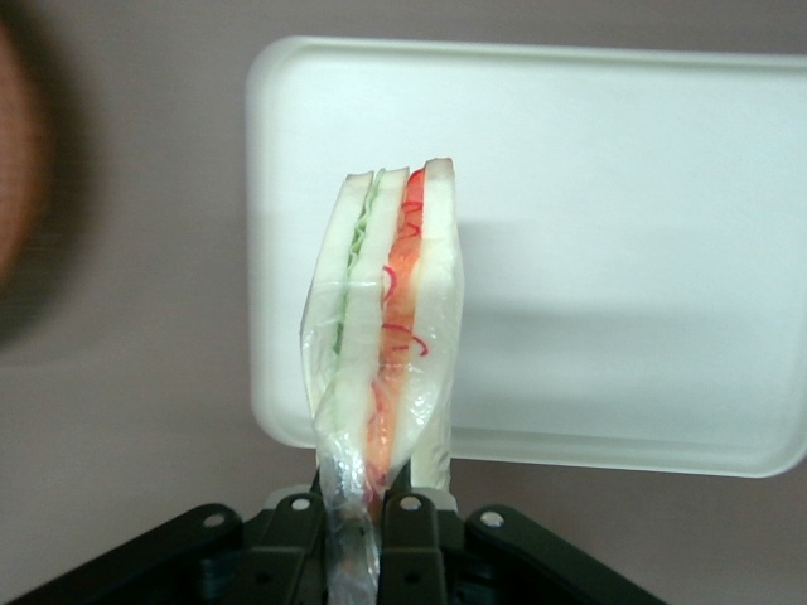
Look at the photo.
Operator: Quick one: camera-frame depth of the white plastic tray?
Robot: ~314 mm
